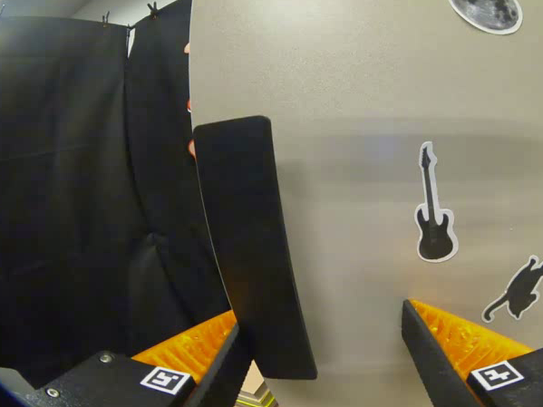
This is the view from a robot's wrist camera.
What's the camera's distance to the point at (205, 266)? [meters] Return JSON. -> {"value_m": 0.899}
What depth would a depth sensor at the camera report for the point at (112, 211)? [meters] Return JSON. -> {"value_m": 0.877}
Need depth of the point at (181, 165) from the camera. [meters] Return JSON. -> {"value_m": 0.861}
